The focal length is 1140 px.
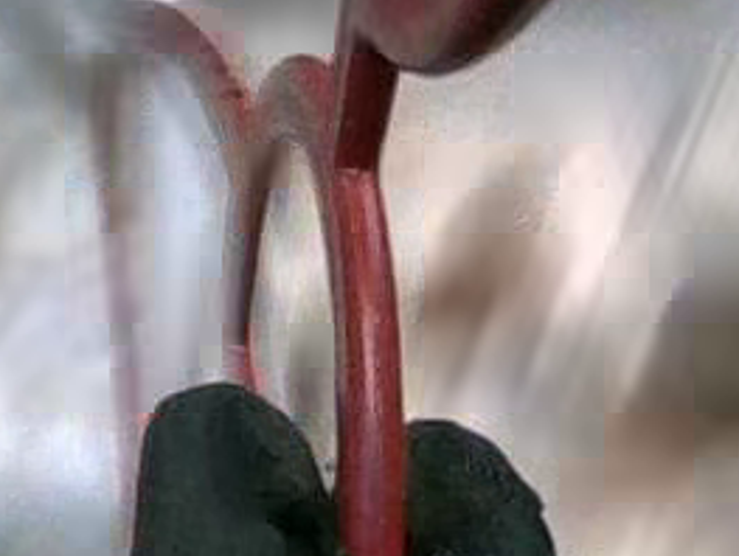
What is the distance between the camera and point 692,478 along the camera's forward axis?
27.4 cm

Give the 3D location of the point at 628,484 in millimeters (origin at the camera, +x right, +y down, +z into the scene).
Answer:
(61, 50, 276)

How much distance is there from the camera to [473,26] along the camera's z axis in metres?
0.07

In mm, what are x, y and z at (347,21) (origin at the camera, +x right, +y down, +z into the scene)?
(-2, -17, 80)

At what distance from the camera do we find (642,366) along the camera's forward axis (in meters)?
0.31

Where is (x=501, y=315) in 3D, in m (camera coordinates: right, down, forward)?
(0.037, 0.012, 0.329)

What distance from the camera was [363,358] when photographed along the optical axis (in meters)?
0.07

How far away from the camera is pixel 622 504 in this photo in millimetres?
271

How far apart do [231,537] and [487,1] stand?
0.112 feet

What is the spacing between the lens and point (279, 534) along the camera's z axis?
0.07 meters

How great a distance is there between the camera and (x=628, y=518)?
0.879 feet

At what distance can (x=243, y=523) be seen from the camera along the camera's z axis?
6.9 centimetres

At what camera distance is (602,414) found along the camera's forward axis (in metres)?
0.30
